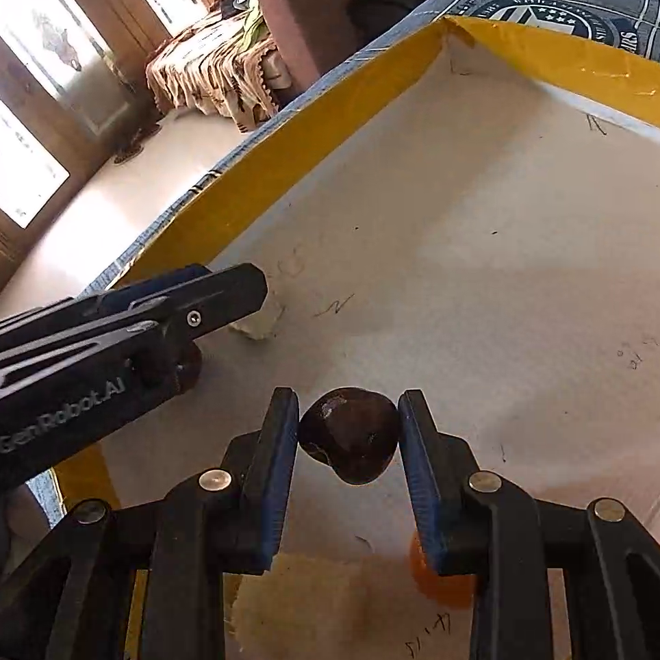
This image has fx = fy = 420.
> What is the direct line distance between the pale slice located at (302,600) and the dark plum located at (349,442)?
[A] 0.225 meters
[B] 0.050 meters
[C] 0.106 meters
[D] 0.477 meters
B
> Hey, how wide's the dark plum located at (349,442)?
[A] 0.026 meters
[B] 0.039 meters
A
